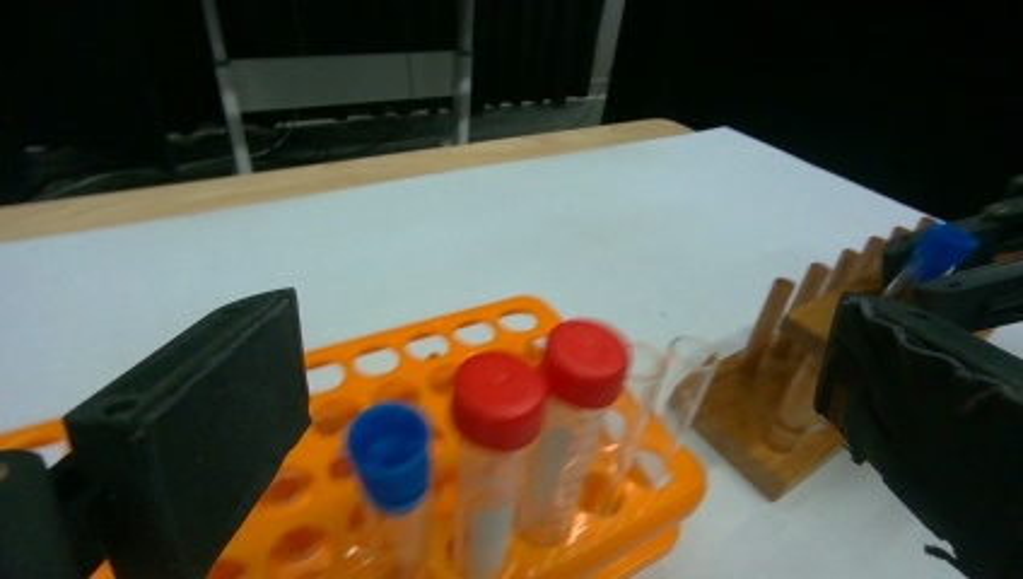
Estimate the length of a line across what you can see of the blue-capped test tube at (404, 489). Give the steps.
Physical span ~ 1.2 cm
Endpoints: (365, 492), (428, 488)
Span in pixels = sqrt((428 - 365)**2 + (492 - 488)**2) = 63 px
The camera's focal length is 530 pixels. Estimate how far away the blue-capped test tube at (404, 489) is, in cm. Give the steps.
Depth = focal length * physical span / span in pixels = 530 * 1.2 / 63 = 10.1 cm
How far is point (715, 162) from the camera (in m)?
0.565
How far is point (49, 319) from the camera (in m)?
0.280
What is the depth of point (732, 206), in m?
0.484
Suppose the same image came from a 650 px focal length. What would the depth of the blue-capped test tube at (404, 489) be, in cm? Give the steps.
Depth = focal length * physical span / span in pixels = 650 * 1.2 / 63 = 12.4 cm
